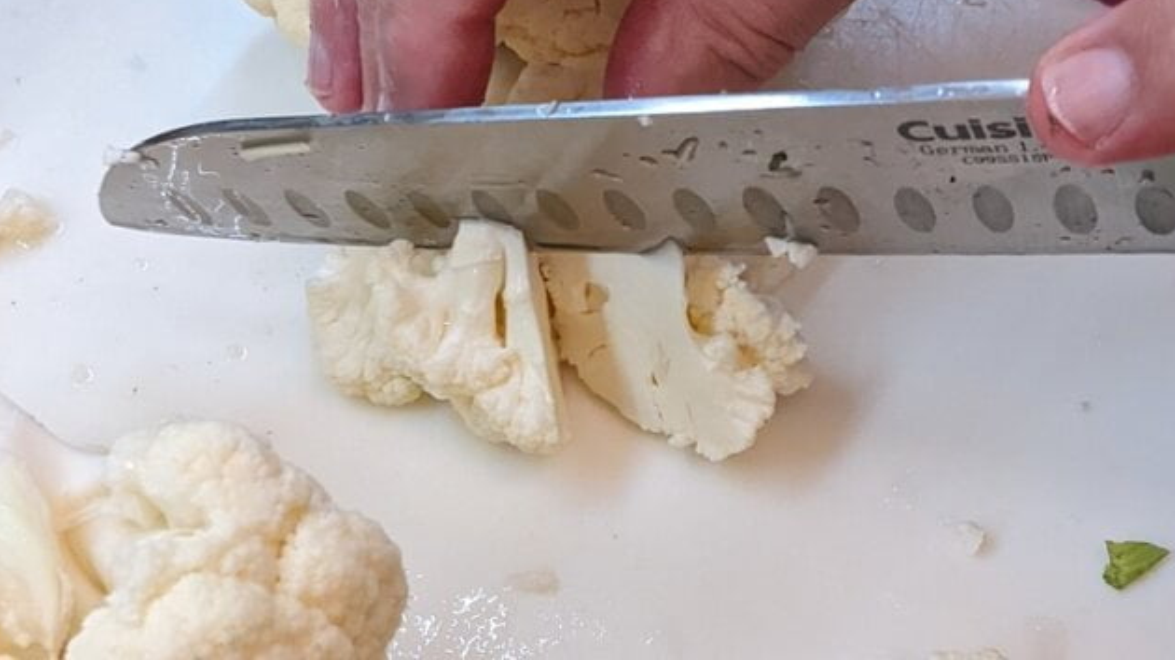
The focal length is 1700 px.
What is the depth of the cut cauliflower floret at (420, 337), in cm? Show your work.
Opposite edges: (312, 337), (555, 337)
True size ~ 3.4 cm
Size in pixels = 555 - 312 = 243 px
Distance = focal length * true size / size in pixels = 1700 * 3.4 / 243 = 23.8 cm
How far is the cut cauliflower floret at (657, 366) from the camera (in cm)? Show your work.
Opposite edges: (558, 353), (807, 353)
True size ~ 3.5 cm
Size in pixels = 807 - 558 = 249 px
Distance = focal length * true size / size in pixels = 1700 * 3.5 / 249 = 23.9 cm
